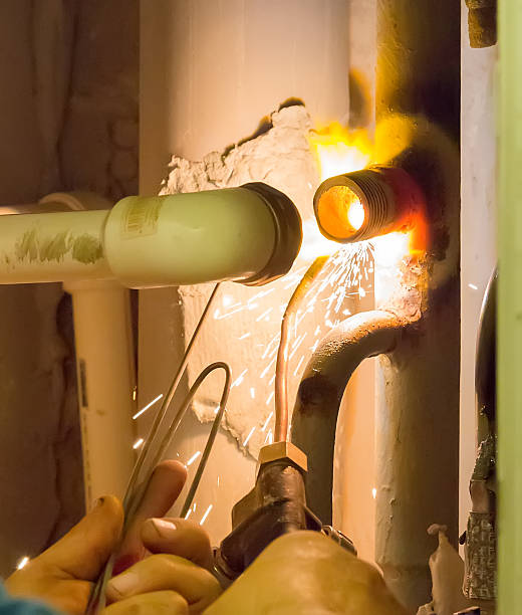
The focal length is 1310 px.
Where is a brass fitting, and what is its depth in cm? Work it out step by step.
Location: (283, 455)
Opposite edges: (259, 451), (306, 458)
Apparent span = sqrt((306 - 259)**2 + (458 - 451)**2) = 48 px
True span ~ 2.4 cm
Depth = focal length * true span / apparent span = 1310 * 2.4 / 48 = 65.5 cm
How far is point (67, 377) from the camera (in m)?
0.955
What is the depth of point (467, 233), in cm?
74.9
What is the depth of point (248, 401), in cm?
84.4
